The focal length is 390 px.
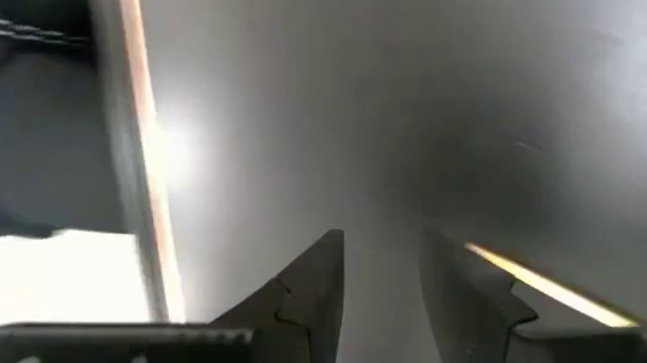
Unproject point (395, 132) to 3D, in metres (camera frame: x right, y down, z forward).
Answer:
(0.027, -0.019, 0.145)

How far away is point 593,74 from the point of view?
0.115 m

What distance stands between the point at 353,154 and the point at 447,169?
37 millimetres

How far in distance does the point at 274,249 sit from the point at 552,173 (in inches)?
4.54

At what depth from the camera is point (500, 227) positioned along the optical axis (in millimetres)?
134

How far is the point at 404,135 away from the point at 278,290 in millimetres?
91

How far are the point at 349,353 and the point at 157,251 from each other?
10.8cm

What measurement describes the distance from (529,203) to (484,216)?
0.015 m

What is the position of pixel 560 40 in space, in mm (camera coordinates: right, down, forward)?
(75, -44, 118)

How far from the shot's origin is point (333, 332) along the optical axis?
0.266ft

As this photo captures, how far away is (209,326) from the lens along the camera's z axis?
3.7 cm

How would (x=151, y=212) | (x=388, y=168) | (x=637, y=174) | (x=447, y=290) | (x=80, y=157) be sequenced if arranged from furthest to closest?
(x=80, y=157), (x=151, y=212), (x=388, y=168), (x=637, y=174), (x=447, y=290)

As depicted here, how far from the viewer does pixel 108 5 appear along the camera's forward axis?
0.194 m

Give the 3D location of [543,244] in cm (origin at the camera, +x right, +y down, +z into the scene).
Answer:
(7.5, 2.1, 12.8)

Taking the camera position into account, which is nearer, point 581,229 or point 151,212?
point 581,229

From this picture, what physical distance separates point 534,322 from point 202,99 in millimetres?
164

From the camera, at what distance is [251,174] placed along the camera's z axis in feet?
0.581

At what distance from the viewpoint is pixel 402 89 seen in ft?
0.466

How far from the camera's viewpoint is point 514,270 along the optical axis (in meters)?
0.133

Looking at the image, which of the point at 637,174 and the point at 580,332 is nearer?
the point at 580,332

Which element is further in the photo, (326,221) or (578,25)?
(326,221)

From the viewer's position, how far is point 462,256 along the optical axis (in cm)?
8.4

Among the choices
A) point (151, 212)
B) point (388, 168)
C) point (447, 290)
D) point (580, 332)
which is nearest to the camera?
point (580, 332)
